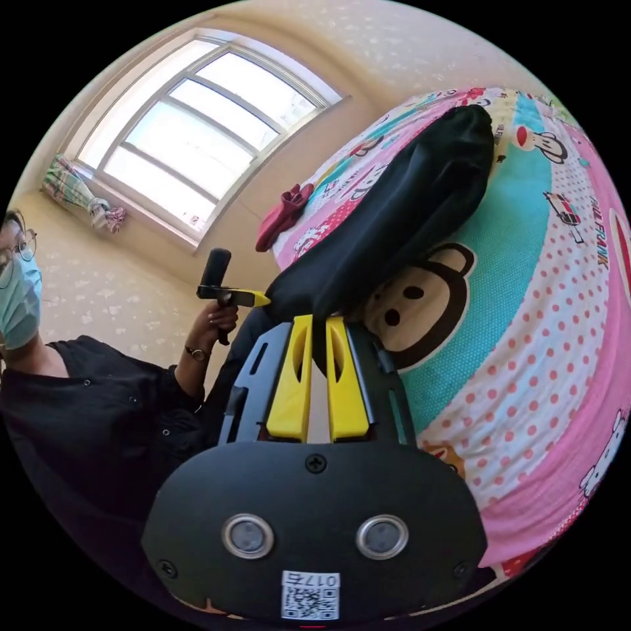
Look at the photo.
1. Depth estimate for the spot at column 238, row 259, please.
It's 134.1 centimetres away.
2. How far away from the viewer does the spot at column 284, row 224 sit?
Looks like 59.2 centimetres.
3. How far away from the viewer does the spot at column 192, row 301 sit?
About 120.6 centimetres.
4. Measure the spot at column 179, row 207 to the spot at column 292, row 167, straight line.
96.7 centimetres
